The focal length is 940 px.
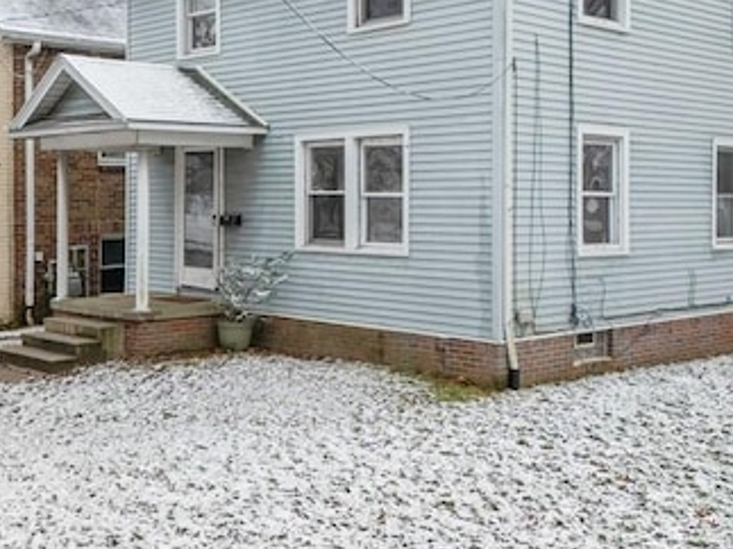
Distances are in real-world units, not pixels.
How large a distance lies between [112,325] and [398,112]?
13.9 feet

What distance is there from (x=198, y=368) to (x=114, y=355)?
131 cm

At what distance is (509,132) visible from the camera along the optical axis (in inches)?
369

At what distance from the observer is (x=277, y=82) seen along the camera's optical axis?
1164 cm

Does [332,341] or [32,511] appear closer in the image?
[32,511]

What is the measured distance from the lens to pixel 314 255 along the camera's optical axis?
1127cm

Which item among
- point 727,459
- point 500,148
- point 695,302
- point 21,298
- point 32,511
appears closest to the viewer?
point 32,511

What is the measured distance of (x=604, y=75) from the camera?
1041 centimetres

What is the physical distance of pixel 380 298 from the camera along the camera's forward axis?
34.6 ft

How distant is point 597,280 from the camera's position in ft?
34.3

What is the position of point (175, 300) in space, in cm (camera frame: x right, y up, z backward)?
(-252, -33, -1256)

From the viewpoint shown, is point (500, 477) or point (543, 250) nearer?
point (500, 477)

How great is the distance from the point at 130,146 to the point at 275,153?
1.78 metres

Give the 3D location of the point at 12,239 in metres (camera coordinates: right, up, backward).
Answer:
(-5.42, 0.56, -14.50)

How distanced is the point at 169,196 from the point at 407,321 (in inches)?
180

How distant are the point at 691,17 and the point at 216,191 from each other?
652 centimetres

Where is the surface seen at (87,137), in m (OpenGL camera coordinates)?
(-3.42, 1.70, -11.51)

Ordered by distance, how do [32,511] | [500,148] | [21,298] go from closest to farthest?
[32,511] → [500,148] → [21,298]

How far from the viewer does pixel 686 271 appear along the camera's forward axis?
11.7 meters

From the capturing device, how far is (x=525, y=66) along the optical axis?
9519 millimetres

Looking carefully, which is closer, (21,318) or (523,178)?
(523,178)

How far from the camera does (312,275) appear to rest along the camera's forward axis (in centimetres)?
1130

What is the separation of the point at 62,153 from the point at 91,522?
344 inches
